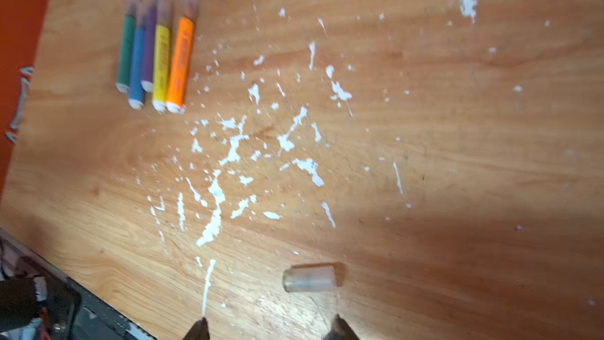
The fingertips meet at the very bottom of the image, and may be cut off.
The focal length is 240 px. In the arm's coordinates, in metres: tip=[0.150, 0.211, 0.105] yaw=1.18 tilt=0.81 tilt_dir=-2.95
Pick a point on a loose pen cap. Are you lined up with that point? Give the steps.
Loose pen cap: at (309, 279)
Where the gripper would land if lowered straight down: (326, 293)
Gap right in the image ≈ -0.008 m
Gap up in the image ≈ 0.010 m
Image right, in the arm's axes = (cos(yaw), sin(yaw)) = (cos(1.18), sin(1.18)) = (0.381, 0.925)
Image up, in the arm's axes = (-sin(yaw), cos(yaw)) = (-0.925, 0.381)
Move = gap right × image right + gap up × image up = -0.008 × (0.381, 0.925) + 0.010 × (-0.925, 0.381) = (-0.012, -0.004) m
Goal = tip + move = (0.150, 0.211) + (-0.012, -0.004) = (0.138, 0.207) m
Distance to move = √((-0.012)² + (-0.004)²) = 0.013 m
Lined up (within 0.02 m)? 0.013 < 0.02, so yes
